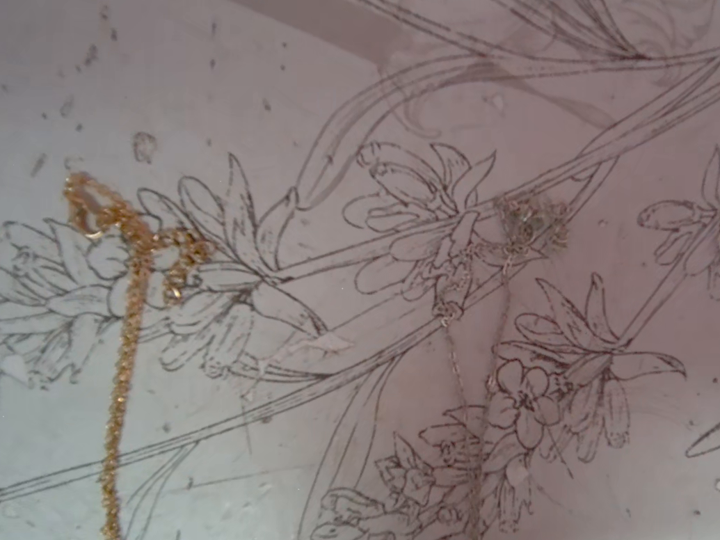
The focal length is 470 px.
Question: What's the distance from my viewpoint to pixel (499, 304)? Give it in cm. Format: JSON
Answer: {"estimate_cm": 12.0}

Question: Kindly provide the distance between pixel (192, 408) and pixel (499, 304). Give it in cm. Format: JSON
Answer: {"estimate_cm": 8.2}

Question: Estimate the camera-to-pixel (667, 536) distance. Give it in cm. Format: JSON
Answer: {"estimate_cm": 11.0}

